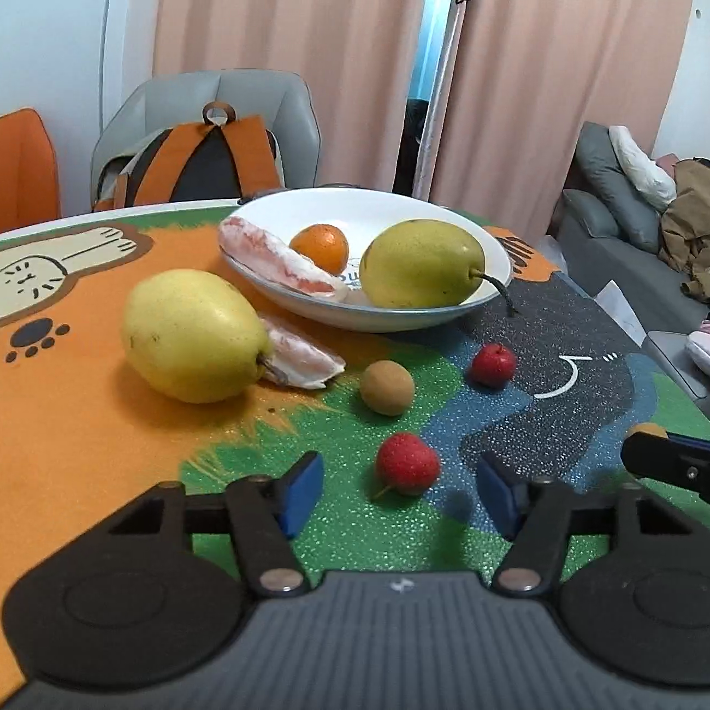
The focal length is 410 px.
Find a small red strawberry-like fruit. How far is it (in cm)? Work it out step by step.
Pixel: (493, 366)
Endpoints: (484, 385), (504, 346)
Apparent size = sqrt((504 - 484)**2 + (385 - 346)**2) = 44 px
Actual size ~ 2.5 cm
Distance from the camera = focal length * actual size / apparent size = 410 * 2.5 / 44 = 23.3 cm
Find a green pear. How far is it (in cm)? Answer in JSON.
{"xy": [421, 262], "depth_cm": 20.5}
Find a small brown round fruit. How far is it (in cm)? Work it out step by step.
Pixel: (384, 383)
Endpoints: (359, 388), (414, 388)
Apparent size = 414 - 359 = 55 px
Actual size ~ 2.6 cm
Distance from the camera = focal length * actual size / apparent size = 410 * 2.6 / 55 = 19.4 cm
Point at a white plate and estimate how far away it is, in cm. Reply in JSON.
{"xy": [360, 213], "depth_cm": 34.1}
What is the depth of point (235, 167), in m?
0.575
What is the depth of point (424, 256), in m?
0.205
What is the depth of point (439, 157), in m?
1.476
